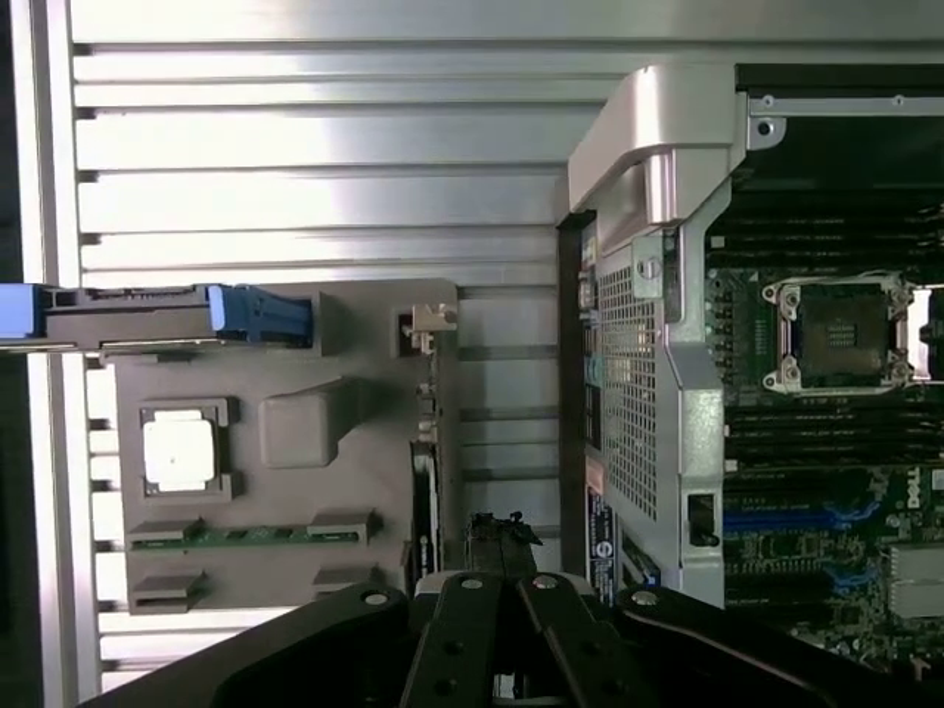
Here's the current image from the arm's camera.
Query: Measured horizontally, which side edge of the photo is a longer distance from the CPU socket at (841, 325): right or left?
Result: left
Query: Suppose you stand behind the camera facing the same way. Which shoulder, right or left, is the CPU socket at (841, 325) farther from?
Result: left
